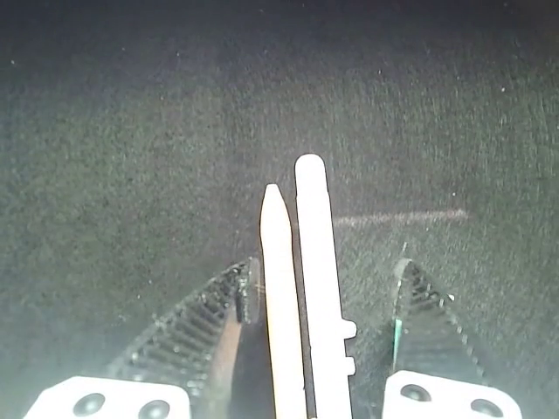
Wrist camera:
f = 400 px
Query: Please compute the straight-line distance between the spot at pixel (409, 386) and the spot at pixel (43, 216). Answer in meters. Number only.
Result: 0.132
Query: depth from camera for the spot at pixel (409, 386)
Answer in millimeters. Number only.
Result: 77
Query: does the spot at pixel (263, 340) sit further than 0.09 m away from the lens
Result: Yes.
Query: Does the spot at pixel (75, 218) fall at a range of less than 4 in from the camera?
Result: No.
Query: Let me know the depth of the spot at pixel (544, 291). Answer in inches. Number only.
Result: 6.0
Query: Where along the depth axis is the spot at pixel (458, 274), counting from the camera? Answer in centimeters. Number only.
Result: 15.2
